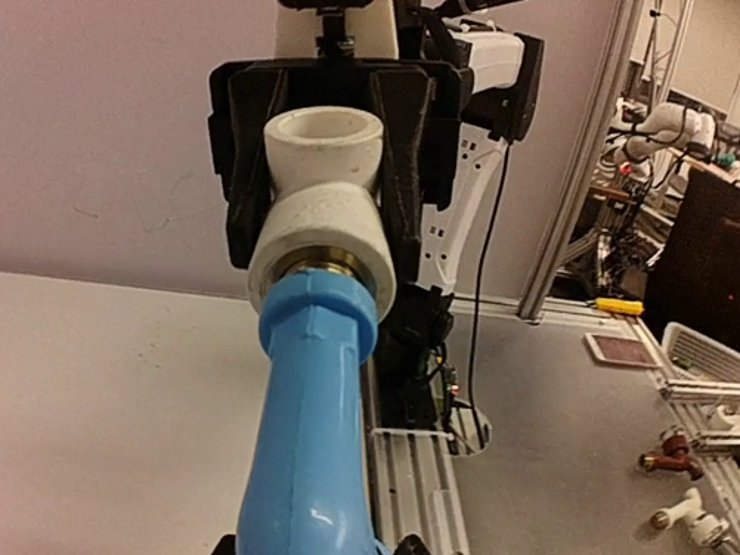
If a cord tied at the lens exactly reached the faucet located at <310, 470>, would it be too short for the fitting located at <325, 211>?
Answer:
Yes.
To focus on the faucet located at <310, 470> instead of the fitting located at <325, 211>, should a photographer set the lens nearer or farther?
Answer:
Nearer.
